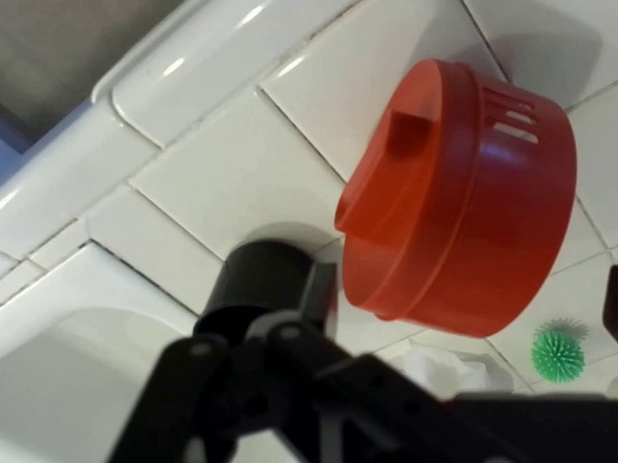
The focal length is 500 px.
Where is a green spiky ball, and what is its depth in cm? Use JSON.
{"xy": [558, 355], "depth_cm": 37.4}
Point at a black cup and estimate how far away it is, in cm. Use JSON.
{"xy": [260, 277], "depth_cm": 31.6}
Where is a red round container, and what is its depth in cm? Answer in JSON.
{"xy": [488, 207], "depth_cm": 18.3}
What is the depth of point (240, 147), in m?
0.300
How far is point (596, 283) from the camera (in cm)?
36.0
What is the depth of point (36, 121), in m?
1.351
